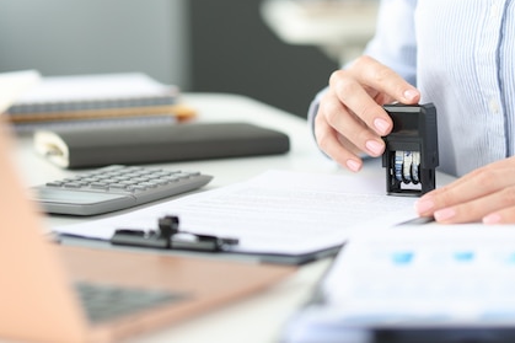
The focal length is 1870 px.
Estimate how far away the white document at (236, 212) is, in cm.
128.0
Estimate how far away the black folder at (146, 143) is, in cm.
157.3
